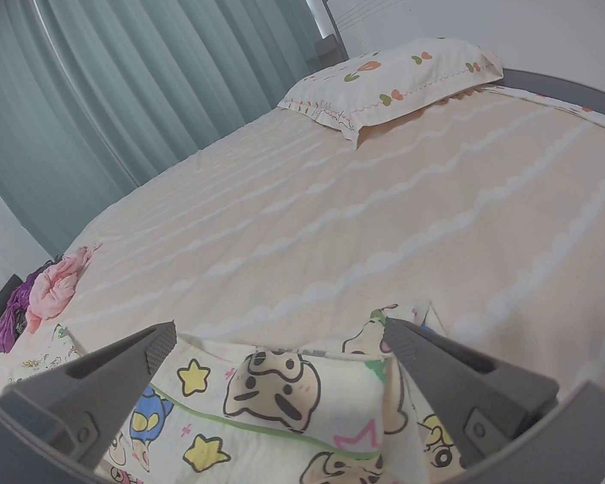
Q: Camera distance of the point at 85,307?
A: About 0.301 m.
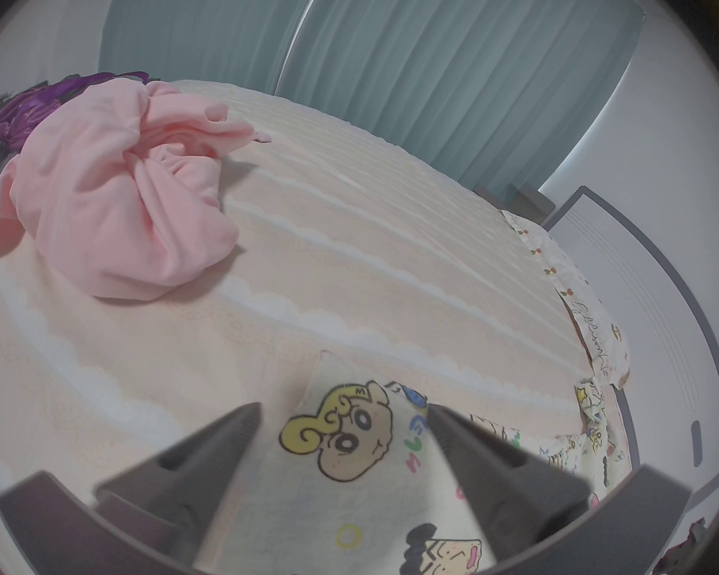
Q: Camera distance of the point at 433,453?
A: About 0.091 m.
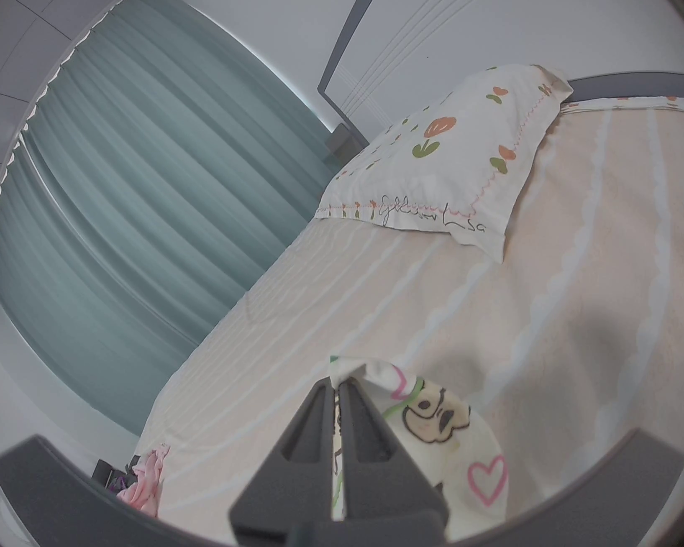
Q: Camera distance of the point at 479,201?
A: About 0.177 m.
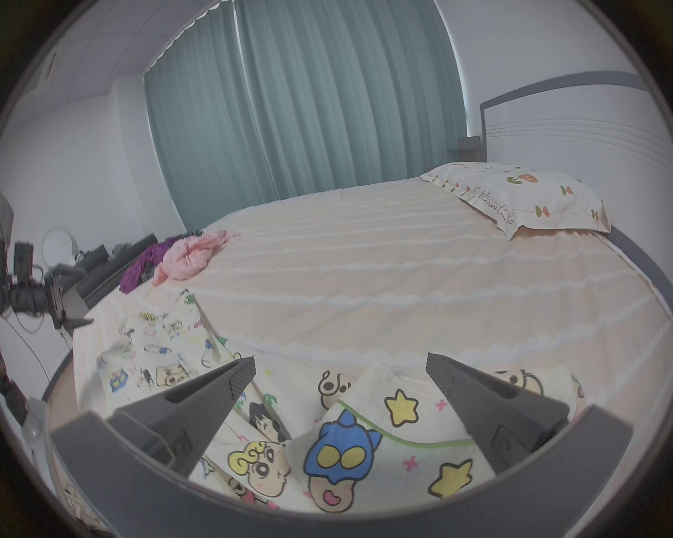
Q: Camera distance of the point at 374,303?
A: About 0.207 m.
